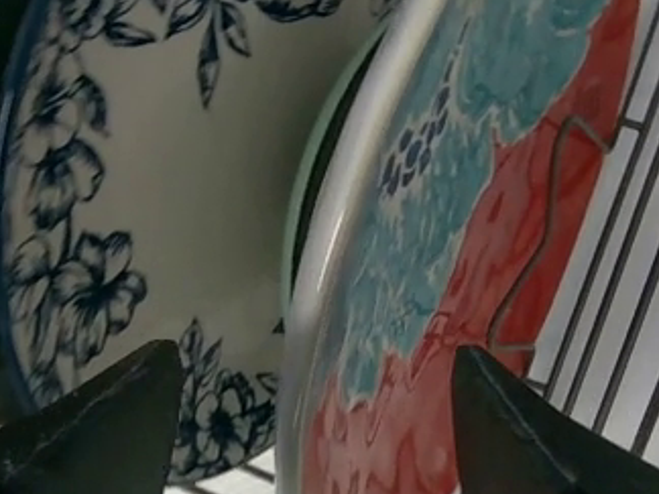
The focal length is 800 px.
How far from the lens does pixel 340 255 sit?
15.1cm

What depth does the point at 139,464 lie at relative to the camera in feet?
0.405

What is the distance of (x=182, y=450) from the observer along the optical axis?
0.232 m

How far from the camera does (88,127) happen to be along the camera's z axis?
0.179 meters

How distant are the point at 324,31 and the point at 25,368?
12.7 centimetres

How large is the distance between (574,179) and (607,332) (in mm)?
67

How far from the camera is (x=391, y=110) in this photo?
0.149 m

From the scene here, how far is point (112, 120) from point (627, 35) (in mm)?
193

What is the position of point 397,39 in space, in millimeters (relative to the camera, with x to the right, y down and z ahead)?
(13, -39, 149)

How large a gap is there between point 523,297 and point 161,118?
158 mm

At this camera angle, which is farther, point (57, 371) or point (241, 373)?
point (241, 373)

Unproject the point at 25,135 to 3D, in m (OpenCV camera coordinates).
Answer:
(-0.063, -0.023, 0.167)

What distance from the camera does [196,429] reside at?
23.6 centimetres

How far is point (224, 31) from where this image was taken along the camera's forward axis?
0.205m

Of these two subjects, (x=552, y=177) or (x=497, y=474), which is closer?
(x=497, y=474)

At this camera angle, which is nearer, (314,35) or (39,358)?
(39,358)

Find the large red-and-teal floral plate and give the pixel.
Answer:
[489, 186]

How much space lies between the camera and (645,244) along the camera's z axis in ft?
1.048

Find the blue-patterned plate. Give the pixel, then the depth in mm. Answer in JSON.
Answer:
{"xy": [184, 106], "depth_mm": 201}
